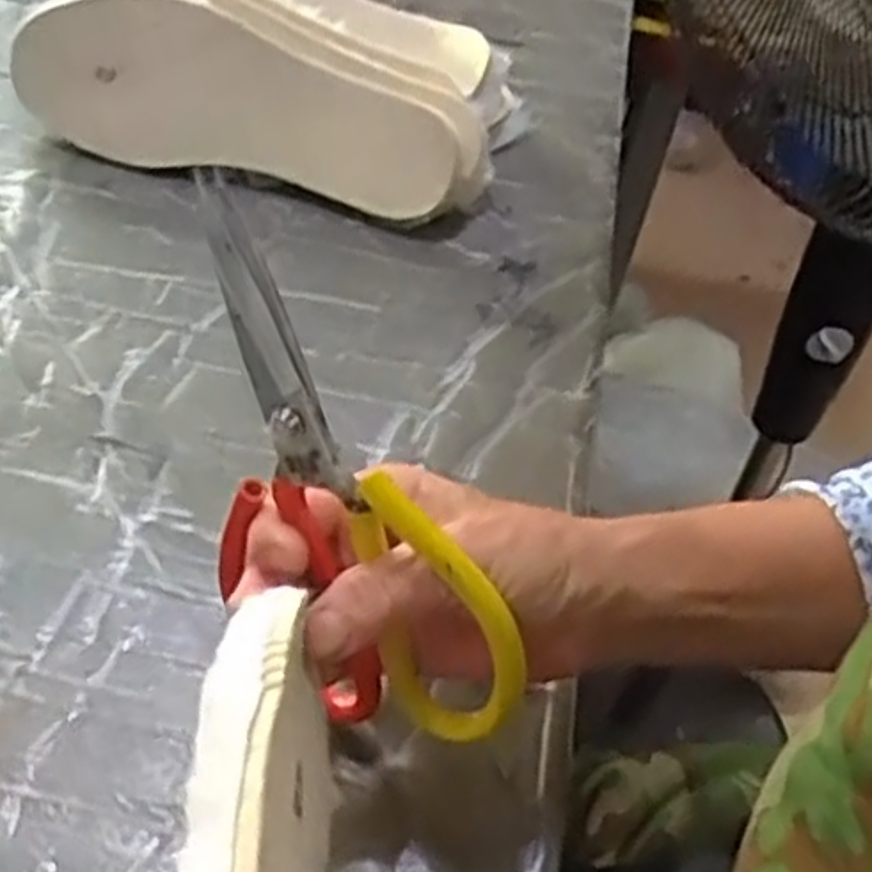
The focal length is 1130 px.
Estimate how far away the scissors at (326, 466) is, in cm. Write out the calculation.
Edge pixels: (200, 170), (492, 733)
Real span across the line of sight ~ 19.4 cm
Apparent span = sqrt((492 - 200)**2 + (733 - 170)**2) = 634 px
Distance from the camera = focal length * real span / apparent span = 1130 * 19.4 / 634 = 34.6 cm
